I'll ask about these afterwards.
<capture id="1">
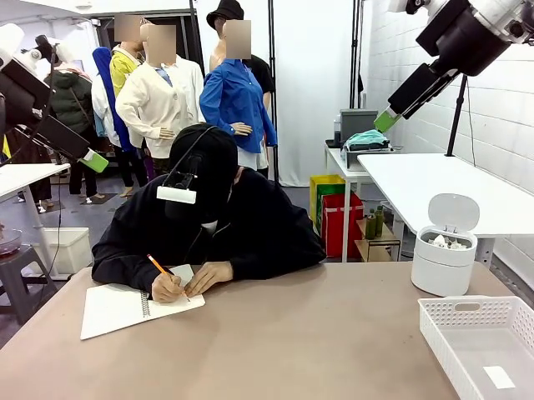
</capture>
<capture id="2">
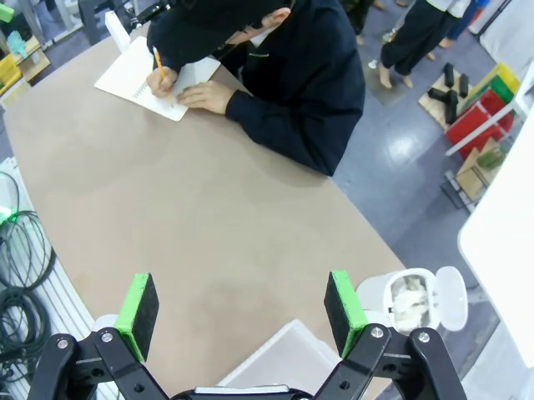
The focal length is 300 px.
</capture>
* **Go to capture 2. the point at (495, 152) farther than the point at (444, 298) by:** 0.872 metres
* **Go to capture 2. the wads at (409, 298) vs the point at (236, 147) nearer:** the wads at (409, 298)
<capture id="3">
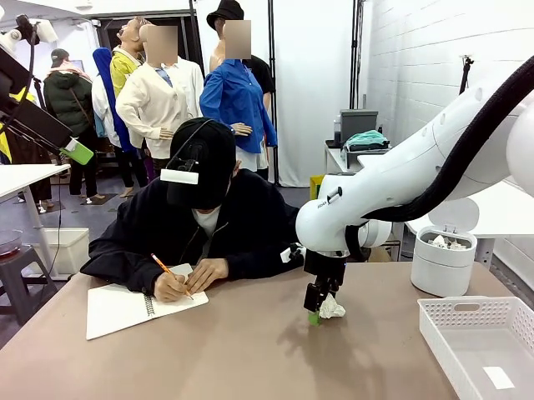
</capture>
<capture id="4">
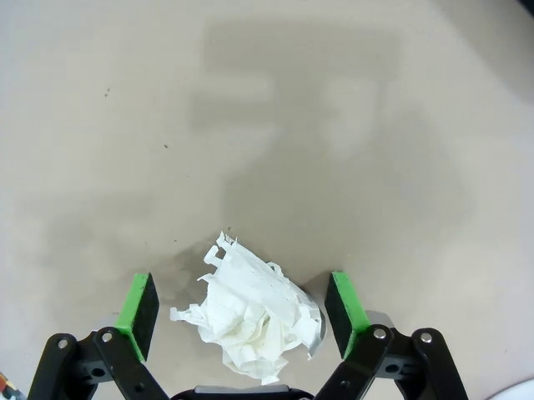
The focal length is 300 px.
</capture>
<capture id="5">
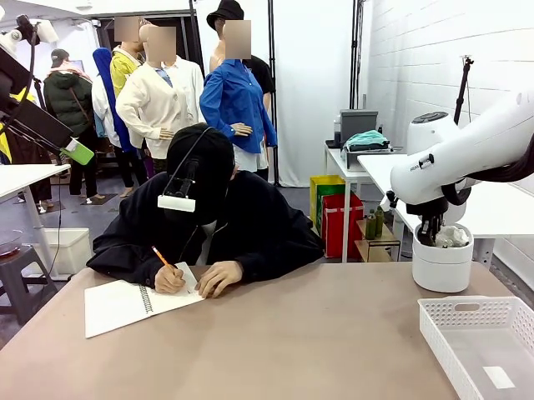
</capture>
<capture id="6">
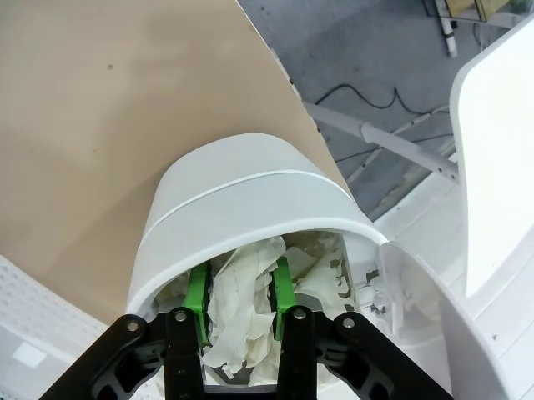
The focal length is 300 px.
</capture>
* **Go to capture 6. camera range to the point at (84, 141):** 0.186 metres
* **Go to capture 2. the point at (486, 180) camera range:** 1.464 metres
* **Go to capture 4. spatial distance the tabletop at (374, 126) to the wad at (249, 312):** 0.092 metres
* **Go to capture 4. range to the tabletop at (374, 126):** 0.115 metres
